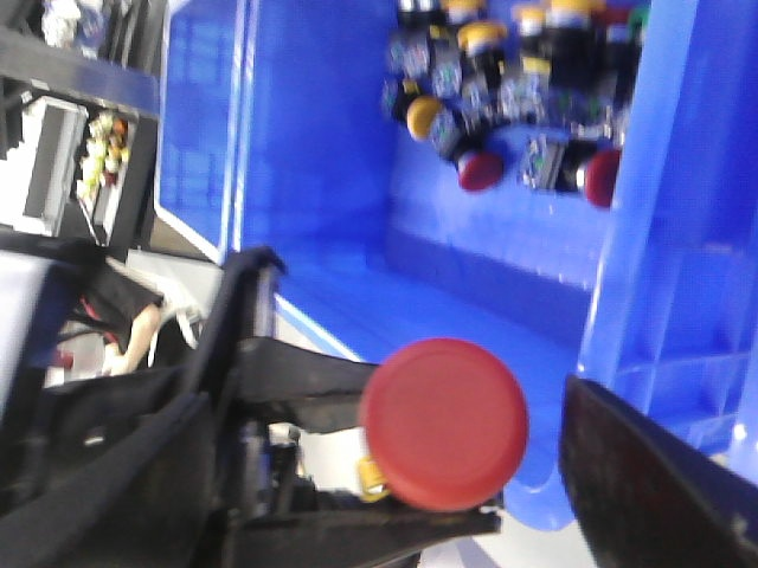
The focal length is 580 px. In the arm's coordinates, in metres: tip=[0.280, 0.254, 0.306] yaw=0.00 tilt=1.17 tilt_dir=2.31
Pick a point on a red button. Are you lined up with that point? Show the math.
Red button: at (443, 407)
Where the gripper would land if it went straight down: (392, 429)
Offset right in the image ≈ 0.006 m
Offset up in the image ≈ 0.004 m
Image right, in the arm's axes = (cos(yaw), sin(yaw)) = (cos(0.00), sin(0.00)) = (1.000, 0.000)
Image up, in the arm's axes = (-sin(yaw), cos(yaw)) = (0.000, 1.000)
Move = offset right × image right + offset up × image up = 0.006 × (1.000, 0.000) + 0.004 × (0.000, 1.000) = (0.006, 0.004) m
Target = tip + move = (0.280, 0.254) + (0.006, 0.004) = (0.286, 0.258) m
Length of the move = √(0.006² + 0.004²) = 0.007 m
Lined up (within 0.02 m)? 0.007 < 0.02, so yes
